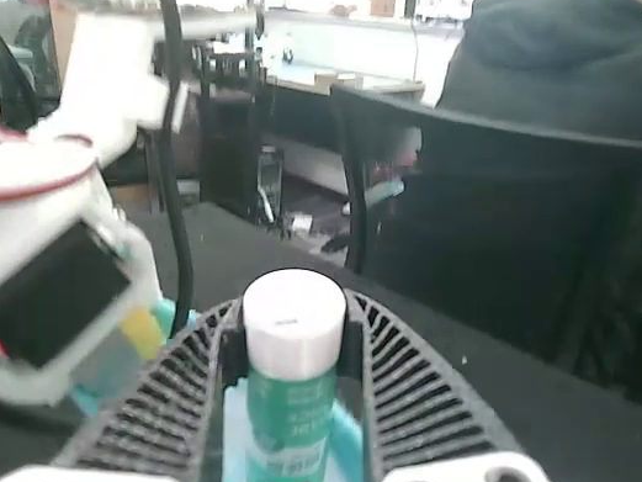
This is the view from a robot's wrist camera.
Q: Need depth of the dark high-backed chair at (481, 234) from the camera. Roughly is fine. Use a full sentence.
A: Measured from the camera, the dark high-backed chair at (481, 234) is 70 cm away.
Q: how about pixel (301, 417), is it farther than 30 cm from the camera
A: no
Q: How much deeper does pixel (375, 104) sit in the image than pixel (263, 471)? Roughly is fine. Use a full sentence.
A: Taking pixel (263, 471) as the reference, pixel (375, 104) is farther away by 59 cm.
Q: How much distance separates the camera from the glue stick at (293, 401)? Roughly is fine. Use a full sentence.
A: The depth of the glue stick at (293, 401) is 12 cm.
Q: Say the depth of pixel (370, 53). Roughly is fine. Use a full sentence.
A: The distance from the camera to pixel (370, 53) comes out to 255 cm.
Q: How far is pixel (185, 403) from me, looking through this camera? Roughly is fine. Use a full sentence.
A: The camera is separated from pixel (185, 403) by 9 cm.
